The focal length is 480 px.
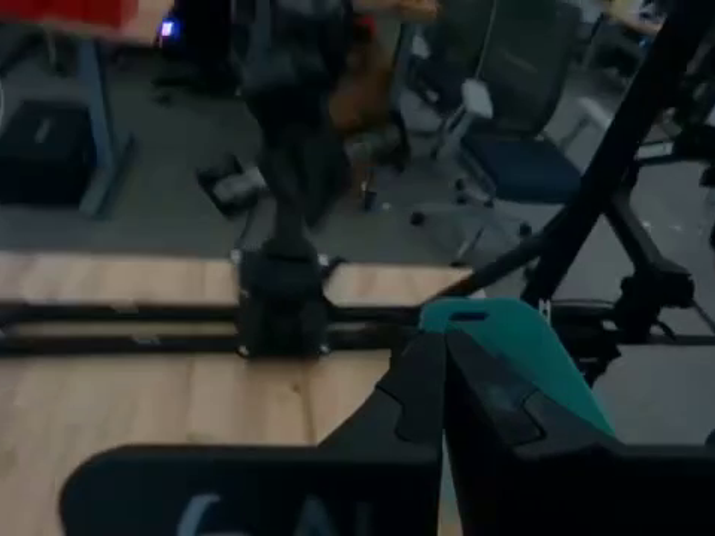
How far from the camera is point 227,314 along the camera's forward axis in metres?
0.69

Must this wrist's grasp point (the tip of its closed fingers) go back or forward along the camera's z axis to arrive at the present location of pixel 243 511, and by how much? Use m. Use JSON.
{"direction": "back", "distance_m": 0.072}

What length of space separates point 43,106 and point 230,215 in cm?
233.4

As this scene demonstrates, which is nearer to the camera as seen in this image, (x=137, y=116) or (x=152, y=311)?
(x=152, y=311)

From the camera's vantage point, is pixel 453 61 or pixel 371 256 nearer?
pixel 371 256

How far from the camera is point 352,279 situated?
81.6 centimetres

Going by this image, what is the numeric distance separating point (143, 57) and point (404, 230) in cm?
206.1

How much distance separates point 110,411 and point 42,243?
1.65 m

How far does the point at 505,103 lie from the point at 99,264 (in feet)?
6.45

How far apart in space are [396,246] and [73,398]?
1.83m

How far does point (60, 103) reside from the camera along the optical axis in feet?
7.64

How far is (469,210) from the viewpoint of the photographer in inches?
101.96

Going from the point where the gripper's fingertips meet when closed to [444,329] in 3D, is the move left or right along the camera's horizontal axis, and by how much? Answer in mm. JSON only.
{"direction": "right", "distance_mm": 101}

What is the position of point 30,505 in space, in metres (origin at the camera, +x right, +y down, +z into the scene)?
(-0.314, 0.230, 0.492)

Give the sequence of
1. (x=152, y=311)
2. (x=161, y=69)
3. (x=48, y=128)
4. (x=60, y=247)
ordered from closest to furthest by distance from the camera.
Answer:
(x=152, y=311)
(x=60, y=247)
(x=48, y=128)
(x=161, y=69)

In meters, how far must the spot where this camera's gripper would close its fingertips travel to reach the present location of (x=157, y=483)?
0.08

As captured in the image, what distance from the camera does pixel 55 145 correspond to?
2.06 meters

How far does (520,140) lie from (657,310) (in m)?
1.62

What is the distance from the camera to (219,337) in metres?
0.67

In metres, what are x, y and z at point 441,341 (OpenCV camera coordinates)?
(0.017, 0.015, 0.097)

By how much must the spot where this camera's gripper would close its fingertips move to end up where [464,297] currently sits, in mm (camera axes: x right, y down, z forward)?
(129, 20, 556)

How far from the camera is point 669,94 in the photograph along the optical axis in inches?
18.82

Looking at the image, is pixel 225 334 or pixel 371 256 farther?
pixel 371 256

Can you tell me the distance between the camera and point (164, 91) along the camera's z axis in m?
3.06

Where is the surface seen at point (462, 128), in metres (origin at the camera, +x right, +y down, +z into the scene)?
(0.477, -0.629, 2.146)

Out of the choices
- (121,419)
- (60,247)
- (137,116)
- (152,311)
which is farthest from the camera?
(137,116)

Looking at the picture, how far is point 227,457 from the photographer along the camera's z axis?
0.116ft
